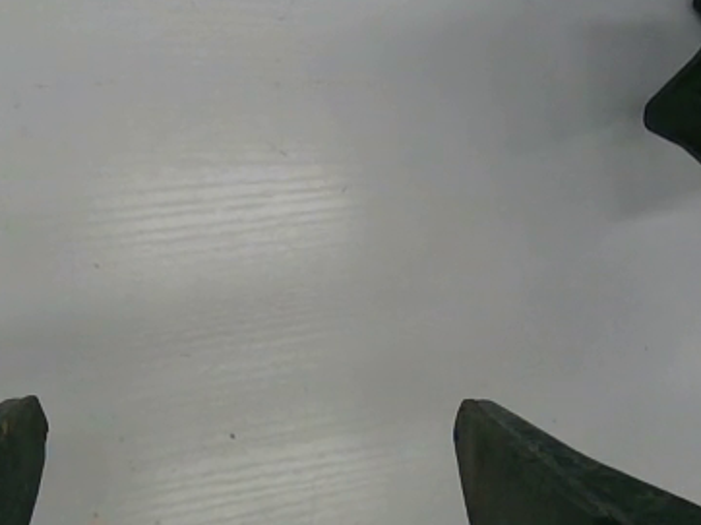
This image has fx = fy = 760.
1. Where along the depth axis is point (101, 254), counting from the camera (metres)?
0.265 metres
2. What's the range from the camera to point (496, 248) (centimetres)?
34.9 centimetres
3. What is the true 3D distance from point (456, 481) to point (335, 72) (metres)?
0.182 metres
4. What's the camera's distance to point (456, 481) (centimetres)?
33.3 centimetres
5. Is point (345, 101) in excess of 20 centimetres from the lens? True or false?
True
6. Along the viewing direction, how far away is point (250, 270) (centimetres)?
29.2 centimetres
